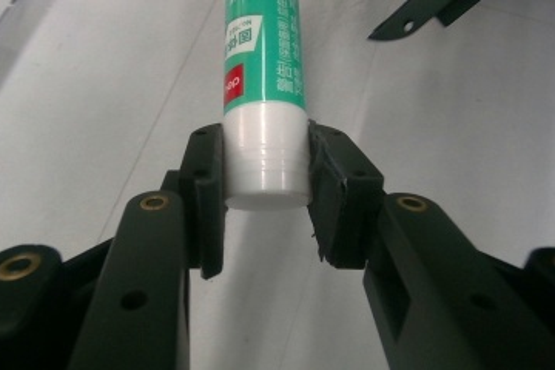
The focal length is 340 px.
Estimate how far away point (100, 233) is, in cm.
15.0
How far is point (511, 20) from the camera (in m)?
0.182
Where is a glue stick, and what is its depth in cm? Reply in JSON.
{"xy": [265, 117], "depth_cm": 8.3}
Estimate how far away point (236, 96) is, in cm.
9.0
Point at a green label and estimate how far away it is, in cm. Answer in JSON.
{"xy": [262, 77], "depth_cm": 8.7}
